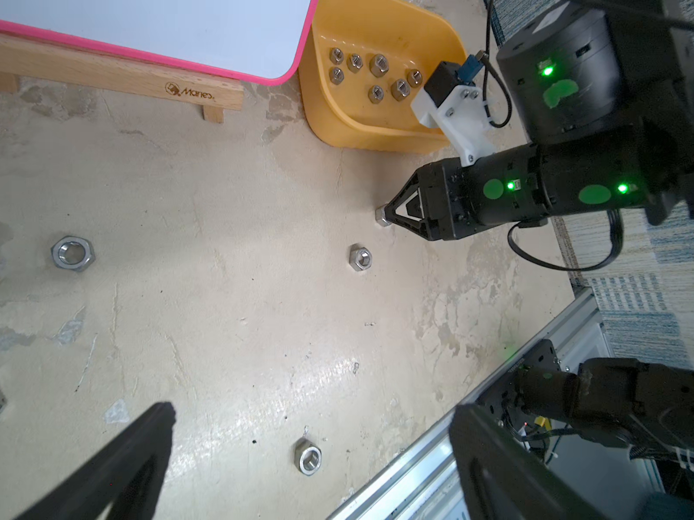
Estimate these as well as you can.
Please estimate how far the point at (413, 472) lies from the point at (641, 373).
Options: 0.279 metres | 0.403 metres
0.279 metres
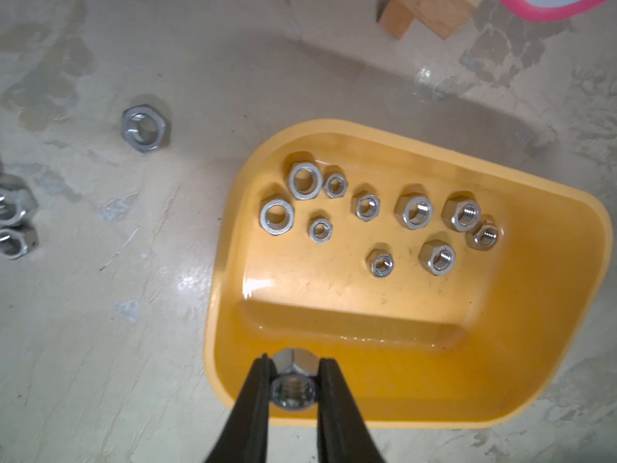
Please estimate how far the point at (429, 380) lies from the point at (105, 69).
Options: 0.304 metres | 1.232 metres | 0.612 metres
0.304 metres
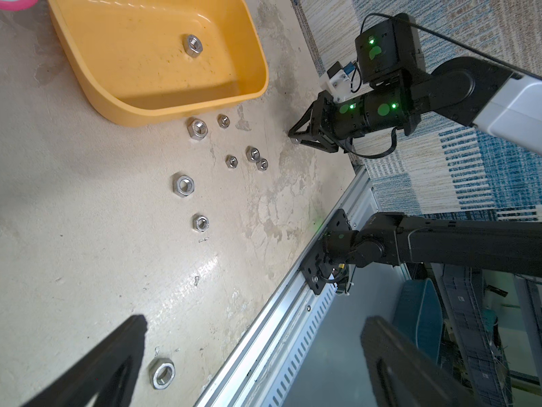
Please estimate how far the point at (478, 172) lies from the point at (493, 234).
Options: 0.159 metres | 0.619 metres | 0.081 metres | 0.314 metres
0.314 metres
